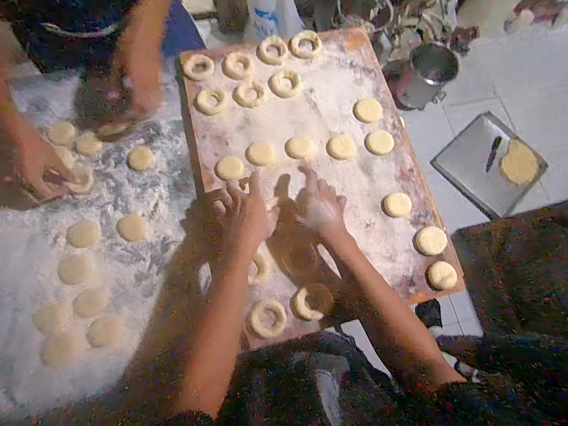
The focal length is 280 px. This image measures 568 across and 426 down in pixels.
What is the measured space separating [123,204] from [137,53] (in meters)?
0.305

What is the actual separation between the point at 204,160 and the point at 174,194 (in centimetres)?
8.9

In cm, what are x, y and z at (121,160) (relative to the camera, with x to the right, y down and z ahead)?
(-32.9, -10.5, 56.1)

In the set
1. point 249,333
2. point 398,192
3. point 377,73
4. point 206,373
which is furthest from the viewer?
point 377,73

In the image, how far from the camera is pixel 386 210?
1.780ft

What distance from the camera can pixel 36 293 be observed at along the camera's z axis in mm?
494

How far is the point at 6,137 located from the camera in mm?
475

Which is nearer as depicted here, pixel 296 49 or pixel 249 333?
pixel 249 333

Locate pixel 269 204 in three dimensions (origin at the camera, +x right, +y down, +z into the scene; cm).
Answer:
(-2.7, -1.7, 52.0)

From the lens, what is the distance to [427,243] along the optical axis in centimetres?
51.9

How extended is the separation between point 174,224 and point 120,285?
0.141 meters

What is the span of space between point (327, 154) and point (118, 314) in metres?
0.493

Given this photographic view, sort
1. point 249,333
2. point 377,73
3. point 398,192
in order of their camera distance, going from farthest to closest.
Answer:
1. point 377,73
2. point 398,192
3. point 249,333

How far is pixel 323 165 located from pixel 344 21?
133.0 centimetres

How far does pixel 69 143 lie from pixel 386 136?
64.3cm

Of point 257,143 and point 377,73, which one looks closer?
point 257,143

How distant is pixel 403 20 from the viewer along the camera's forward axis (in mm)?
1369

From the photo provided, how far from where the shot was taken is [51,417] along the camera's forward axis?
0.407m

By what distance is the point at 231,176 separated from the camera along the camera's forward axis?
54.1cm

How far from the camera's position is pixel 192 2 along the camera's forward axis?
5.976 feet

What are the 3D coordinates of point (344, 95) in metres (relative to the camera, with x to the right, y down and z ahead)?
(0.131, -0.254, 0.600)

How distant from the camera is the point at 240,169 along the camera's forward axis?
546mm

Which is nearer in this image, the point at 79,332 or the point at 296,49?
the point at 79,332
